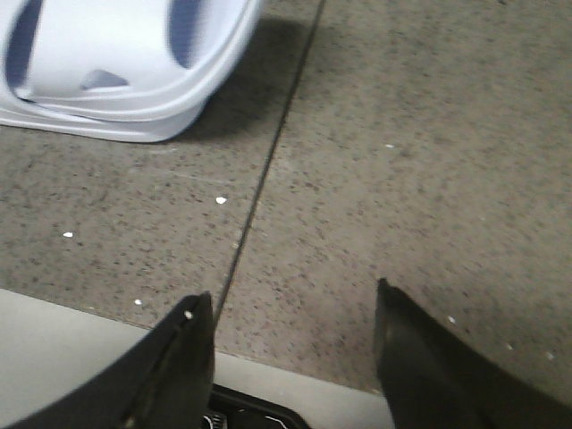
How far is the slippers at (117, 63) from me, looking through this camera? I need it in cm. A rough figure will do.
24 cm.
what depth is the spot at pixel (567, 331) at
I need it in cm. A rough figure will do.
23 cm.
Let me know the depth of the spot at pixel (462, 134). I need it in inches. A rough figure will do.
11 in.
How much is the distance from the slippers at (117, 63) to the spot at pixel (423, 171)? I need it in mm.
188 mm.
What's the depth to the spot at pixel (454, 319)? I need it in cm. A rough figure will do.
24 cm.
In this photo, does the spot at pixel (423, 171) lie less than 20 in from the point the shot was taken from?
Yes.
